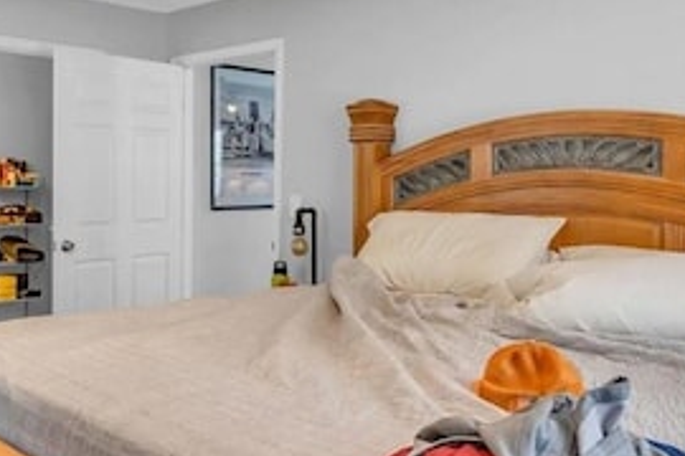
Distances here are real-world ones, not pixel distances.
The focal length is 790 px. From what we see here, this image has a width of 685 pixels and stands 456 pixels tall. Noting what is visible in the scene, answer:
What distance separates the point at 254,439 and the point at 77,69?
11.5 feet

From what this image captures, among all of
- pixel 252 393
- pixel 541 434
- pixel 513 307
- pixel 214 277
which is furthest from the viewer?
pixel 214 277

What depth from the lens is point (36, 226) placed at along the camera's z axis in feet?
17.1

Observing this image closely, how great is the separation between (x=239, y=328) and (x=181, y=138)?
2857mm

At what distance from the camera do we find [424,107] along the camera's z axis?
3652 millimetres

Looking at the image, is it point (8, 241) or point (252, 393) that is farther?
point (8, 241)

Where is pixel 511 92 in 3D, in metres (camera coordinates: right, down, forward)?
(0.71, -0.57, 3.33)

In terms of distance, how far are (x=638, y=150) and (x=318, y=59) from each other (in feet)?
5.91

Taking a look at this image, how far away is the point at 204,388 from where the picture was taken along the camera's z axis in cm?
158

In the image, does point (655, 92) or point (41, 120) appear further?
point (41, 120)

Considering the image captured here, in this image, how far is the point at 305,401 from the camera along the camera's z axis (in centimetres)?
152

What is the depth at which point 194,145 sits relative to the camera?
505 centimetres

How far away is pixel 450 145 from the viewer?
3.46 metres

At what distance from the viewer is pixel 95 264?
4.43 meters

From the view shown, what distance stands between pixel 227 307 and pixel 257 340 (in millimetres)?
506

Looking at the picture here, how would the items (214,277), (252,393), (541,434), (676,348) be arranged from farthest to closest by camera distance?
(214,277) > (676,348) > (252,393) > (541,434)

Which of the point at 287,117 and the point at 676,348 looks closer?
the point at 676,348

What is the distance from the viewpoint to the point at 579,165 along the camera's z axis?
3.08 metres

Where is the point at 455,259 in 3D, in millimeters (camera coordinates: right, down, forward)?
(408, 112, 2916)

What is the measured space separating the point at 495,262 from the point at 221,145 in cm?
293

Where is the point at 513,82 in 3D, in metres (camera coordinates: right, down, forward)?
(0.71, -0.62, 3.33)

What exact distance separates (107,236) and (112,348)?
8.93ft

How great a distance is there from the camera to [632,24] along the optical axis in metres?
2.96
